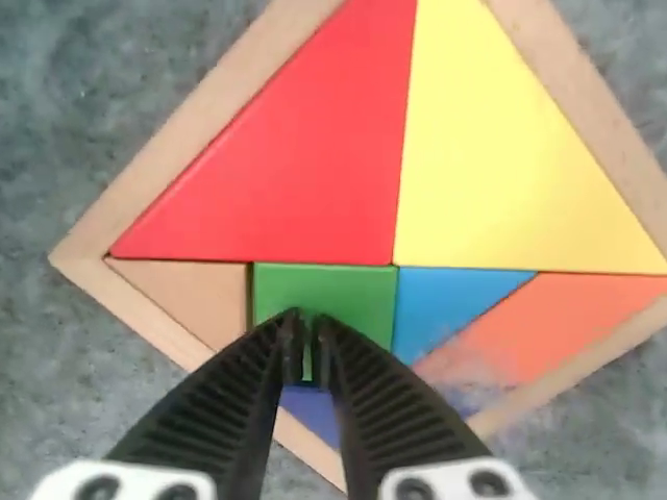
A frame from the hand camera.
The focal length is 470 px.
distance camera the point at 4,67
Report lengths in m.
~0.105 meters
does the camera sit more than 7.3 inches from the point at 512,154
No
